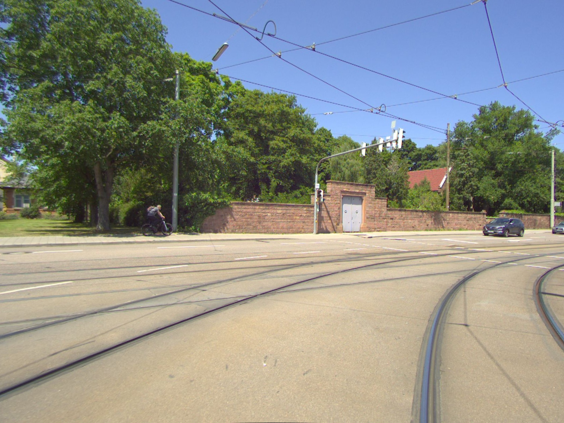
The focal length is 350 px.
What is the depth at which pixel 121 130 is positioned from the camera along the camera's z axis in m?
16.3

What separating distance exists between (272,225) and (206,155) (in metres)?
6.49

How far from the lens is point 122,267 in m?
9.57

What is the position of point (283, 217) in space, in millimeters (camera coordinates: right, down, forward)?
(108, 422, 24911)

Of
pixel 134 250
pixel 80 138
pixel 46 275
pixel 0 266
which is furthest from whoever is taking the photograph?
pixel 80 138

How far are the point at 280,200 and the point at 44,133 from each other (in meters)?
14.8

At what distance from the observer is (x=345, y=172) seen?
61.2 m

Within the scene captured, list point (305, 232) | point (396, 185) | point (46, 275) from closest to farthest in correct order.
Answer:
point (46, 275) → point (305, 232) → point (396, 185)

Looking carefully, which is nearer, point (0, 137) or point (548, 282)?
point (548, 282)

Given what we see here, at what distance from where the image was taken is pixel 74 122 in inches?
614

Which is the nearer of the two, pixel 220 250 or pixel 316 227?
pixel 220 250

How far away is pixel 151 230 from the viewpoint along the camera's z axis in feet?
62.7

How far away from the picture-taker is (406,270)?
975 centimetres

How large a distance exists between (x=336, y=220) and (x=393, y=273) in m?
18.3

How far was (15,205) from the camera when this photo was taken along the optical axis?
5307 cm

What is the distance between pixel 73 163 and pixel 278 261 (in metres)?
20.2

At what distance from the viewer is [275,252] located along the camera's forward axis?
13738 millimetres

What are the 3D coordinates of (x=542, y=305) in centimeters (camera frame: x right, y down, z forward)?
(461, 160, 622)

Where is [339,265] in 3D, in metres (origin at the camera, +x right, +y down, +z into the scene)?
(1.73, 1.57, 10.51)

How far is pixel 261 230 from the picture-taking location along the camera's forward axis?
939 inches

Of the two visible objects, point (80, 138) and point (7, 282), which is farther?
point (80, 138)

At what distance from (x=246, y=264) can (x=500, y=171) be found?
5934 centimetres

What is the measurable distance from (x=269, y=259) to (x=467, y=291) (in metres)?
5.99
